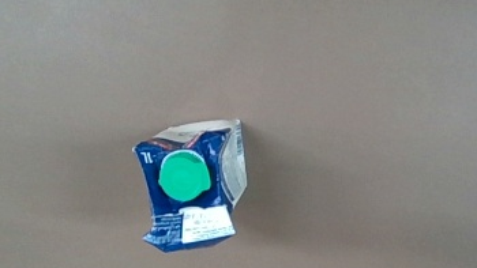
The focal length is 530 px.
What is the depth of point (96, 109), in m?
0.538
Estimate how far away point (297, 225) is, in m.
0.556
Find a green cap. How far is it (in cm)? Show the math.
Pixel: (184, 174)
Opposite edges: (172, 153), (194, 198)
Size in pixels = sqrt((194 - 172)^2 + (198 - 153)^2) = 50 px
Actual size: about 3.3 cm
Depth = focal length * actual size / size in pixels = 530 * 3.3 / 50 = 35.0 cm
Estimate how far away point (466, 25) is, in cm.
52.0
